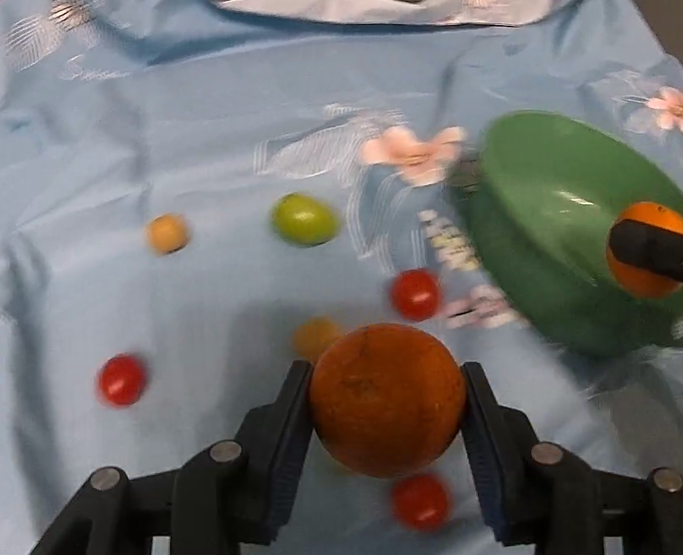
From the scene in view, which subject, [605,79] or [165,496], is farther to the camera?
[605,79]

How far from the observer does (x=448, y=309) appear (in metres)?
0.238

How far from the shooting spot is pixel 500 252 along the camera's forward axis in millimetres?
223

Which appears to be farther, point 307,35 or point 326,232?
point 307,35

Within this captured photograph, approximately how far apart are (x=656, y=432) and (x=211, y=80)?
510mm

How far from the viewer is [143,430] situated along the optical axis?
190mm

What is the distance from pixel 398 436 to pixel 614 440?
196 millimetres

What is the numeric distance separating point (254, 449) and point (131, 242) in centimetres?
22.3

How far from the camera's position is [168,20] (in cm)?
38.5

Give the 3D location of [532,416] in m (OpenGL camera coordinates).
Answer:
(0.097, -0.073, -0.191)

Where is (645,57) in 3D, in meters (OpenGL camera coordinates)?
(0.530, 0.398, -0.519)

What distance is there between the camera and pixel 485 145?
0.804ft

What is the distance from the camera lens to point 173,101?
14.45 inches

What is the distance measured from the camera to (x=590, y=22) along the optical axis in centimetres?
53.2

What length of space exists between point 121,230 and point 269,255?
10.5 centimetres

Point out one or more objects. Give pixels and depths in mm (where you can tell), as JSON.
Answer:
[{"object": "green bowl", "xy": [526, 204]}, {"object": "green fruit", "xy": [303, 220], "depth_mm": 261}, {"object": "blue flowered cloth", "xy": [228, 110], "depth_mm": 361}, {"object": "tan ball", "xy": [167, 233], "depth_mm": 250}]

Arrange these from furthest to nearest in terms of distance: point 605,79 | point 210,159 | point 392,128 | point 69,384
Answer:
point 605,79
point 392,128
point 210,159
point 69,384

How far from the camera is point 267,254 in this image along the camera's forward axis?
0.883ft
